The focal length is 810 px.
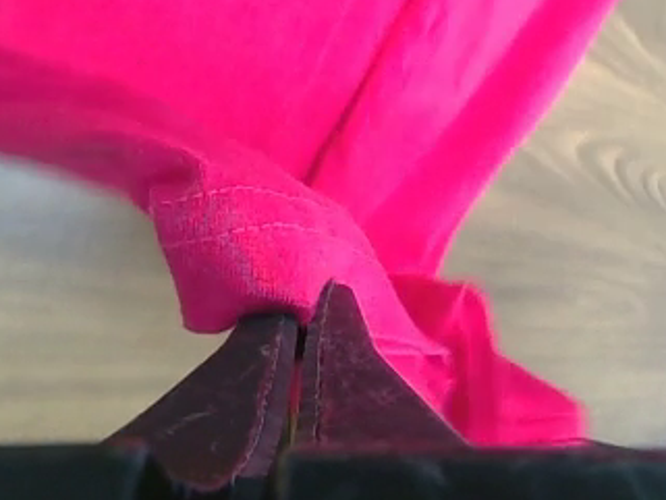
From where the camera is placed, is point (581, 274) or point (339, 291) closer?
point (339, 291)

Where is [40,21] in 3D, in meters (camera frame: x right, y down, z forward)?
(-0.069, -0.054, 0.188)

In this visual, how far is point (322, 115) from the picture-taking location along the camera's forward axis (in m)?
0.254

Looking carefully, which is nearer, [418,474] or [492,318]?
[418,474]

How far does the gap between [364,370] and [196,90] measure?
5.64 inches

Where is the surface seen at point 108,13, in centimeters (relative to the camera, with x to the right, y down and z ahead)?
(-5.6, -5.9, 19.9)

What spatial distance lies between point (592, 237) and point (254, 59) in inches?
9.27

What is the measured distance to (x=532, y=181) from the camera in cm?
34.8

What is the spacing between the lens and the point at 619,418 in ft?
1.761

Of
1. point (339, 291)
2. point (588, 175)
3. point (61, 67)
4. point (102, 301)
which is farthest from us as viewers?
point (588, 175)

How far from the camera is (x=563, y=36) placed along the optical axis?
0.983ft

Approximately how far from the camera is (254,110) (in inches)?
9.34

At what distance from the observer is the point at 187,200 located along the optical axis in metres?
0.130

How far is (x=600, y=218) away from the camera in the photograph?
1.317ft

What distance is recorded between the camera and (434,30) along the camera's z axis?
10.35 inches

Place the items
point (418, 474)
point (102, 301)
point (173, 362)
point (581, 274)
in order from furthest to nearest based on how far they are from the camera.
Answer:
point (581, 274), point (173, 362), point (102, 301), point (418, 474)

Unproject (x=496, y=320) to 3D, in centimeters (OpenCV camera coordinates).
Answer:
(7.7, 3.3, 38.5)

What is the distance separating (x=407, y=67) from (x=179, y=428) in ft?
0.658

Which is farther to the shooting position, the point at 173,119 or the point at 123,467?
the point at 173,119

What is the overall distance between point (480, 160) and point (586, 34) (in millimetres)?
65

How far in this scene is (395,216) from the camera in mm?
288

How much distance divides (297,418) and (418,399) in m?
0.014
